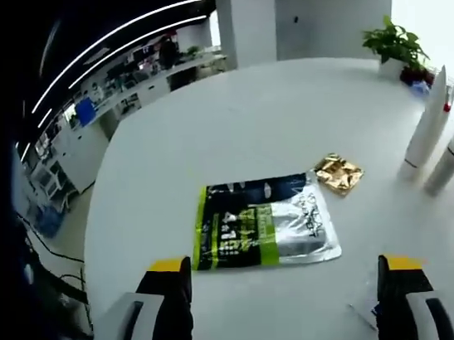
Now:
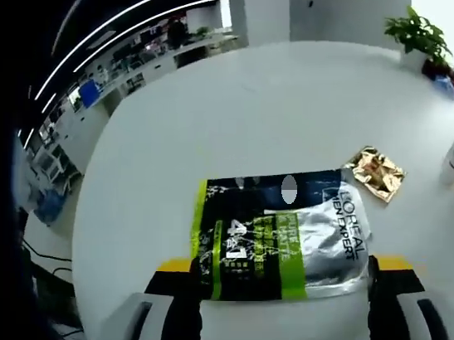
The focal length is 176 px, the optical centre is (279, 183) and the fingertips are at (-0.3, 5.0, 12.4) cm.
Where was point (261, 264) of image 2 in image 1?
[246, 242]
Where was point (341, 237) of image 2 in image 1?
[305, 221]
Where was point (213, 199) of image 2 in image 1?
[211, 199]
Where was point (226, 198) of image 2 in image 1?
[220, 199]
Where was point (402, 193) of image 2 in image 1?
[360, 188]
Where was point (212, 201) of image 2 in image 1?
[210, 201]
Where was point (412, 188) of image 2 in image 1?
[372, 183]
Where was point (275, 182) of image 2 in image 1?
[256, 186]
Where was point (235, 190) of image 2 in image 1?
[227, 192]
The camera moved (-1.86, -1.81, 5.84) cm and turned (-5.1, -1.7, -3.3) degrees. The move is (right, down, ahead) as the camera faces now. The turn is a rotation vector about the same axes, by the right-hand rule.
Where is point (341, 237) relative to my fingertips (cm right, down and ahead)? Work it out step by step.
In image 1: (305, 221)
Lens distortion: too large to triangulate
Depth by eye ≈ 13.4 cm
Right of the camera ≈ 5.1 cm
Down from the camera ≈ 4.5 cm
From the fingertips = (right, down, depth) − fingertips = (5.1, 4.5, 13.4) − (-0.3, 5.0, 12.4) = (5.4, -0.5, 1.0) cm
Between the fingers? no
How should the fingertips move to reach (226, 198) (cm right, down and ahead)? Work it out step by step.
In image 1: (220, 199)
Lens distortion: small
Corrected for the turn = (220, 199) rotated by (5.1, 1.7, 3.3) degrees = (226, 180)
Parallax in y = 180 − 198 = -18 px
Pixels from centre = 180 − 183 = -3 px
Depth = (focal length × move down − pixels from centre × move ahead) ÷ parallax = (176 × (-1.81) − (-3) × 5.84) ÷ (-18) = (-318.56 − (-17.52)) ÷ (-18) = -301.04 ÷ (-18) = 16.7 cm
Right of the camera ≈ -5.2 cm
Down from the camera ≈ 1.5 cm
From the fingertips = (right, down, depth) − fingertips = (-5.2, 1.5, 16.7) − (-0.3, 5.0, 12.4) = (-4.9, -3.5, 4.3) cm
Between the fingers? no
